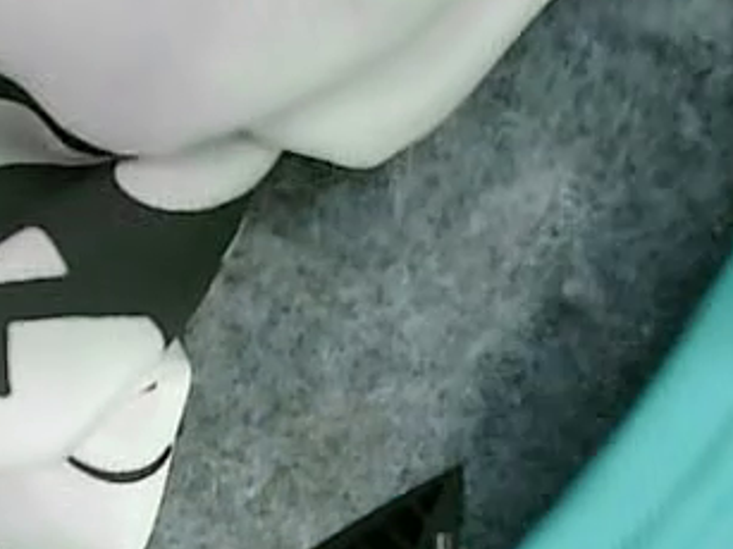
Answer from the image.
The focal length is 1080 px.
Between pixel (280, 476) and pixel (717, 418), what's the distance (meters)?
The distance is about 0.062 m.

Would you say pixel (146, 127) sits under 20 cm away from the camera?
yep

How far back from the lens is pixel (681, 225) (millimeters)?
I'd say 145 mm.

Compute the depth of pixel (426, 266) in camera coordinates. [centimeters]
Around 14.9 cm.

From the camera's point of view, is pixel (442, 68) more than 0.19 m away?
nope

